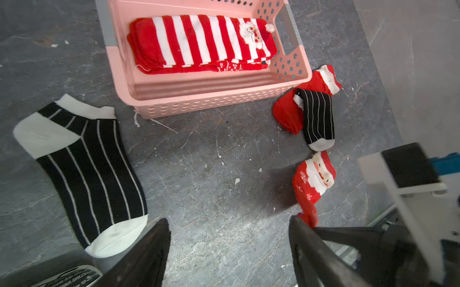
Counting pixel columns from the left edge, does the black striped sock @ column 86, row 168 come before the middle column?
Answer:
yes
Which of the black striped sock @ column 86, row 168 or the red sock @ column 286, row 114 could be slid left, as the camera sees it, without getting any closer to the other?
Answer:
the black striped sock
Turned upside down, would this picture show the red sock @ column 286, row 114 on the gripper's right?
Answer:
no
